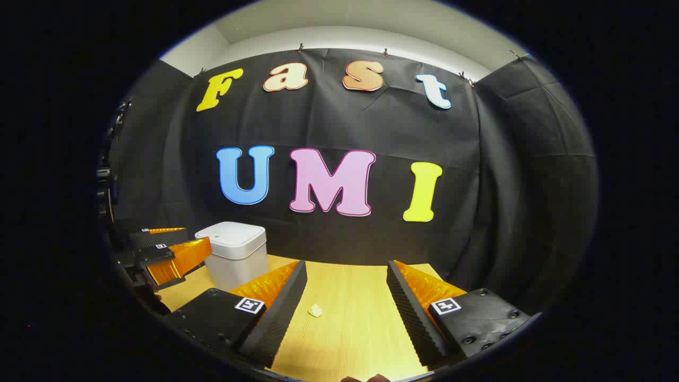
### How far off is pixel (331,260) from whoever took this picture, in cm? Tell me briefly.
The depth of pixel (331,260) is 82.6cm.

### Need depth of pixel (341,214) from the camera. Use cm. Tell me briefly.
Pixel (341,214) sits 76.4cm from the camera.

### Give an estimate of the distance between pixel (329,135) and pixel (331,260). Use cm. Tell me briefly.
The Euclidean distance from pixel (329,135) to pixel (331,260) measures 70.2cm.

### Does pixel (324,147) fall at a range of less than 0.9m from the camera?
Yep

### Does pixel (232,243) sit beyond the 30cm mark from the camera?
Yep

